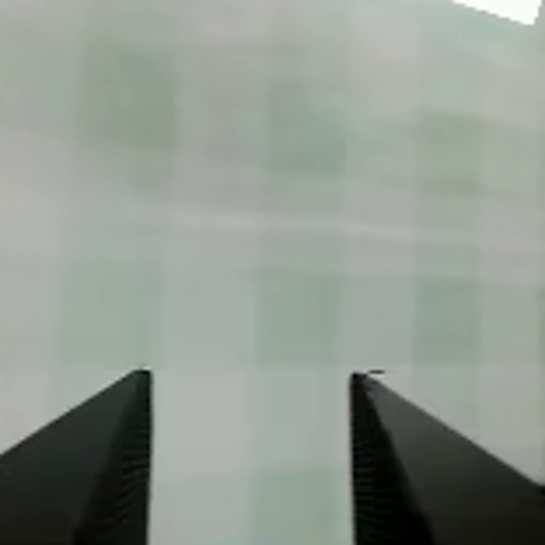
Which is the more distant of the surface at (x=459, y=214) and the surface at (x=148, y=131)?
surface at (x=459, y=214)

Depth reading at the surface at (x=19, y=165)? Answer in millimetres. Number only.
283

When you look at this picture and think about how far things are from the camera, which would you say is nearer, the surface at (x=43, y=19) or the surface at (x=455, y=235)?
surface at (x=43, y=19)

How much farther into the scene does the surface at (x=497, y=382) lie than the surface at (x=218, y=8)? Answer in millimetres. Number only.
53

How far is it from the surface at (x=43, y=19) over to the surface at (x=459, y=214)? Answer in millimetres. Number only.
196

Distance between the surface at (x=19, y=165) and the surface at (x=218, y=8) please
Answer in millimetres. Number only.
104

